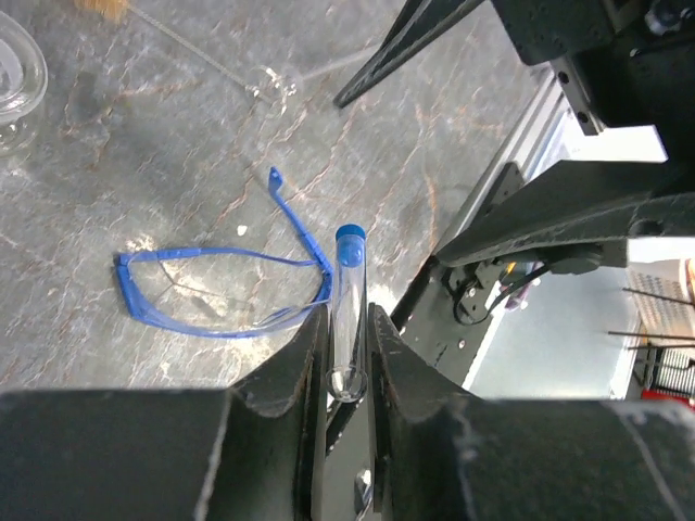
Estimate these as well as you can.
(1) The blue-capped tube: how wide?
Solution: 1.1 cm
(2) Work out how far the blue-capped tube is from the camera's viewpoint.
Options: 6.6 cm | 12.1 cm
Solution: 12.1 cm
